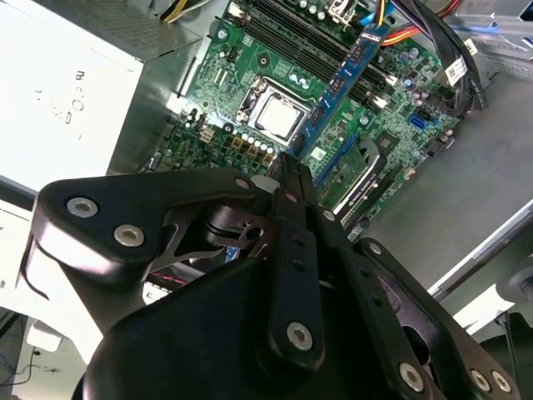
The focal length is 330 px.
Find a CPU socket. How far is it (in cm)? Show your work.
Position in the image: (272, 110)
Endpoints: (261, 133), (286, 87)
Size in the image = sqrt((286 - 261)^2 + (133 - 87)^2) = 52 px
Real size ≈ 5.0 cm
Distance = focal length * real size / size in the image = 330 * 5.0 / 52 = 31.7 cm
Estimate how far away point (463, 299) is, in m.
0.230
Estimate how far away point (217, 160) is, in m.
0.359
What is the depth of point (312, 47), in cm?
29.6
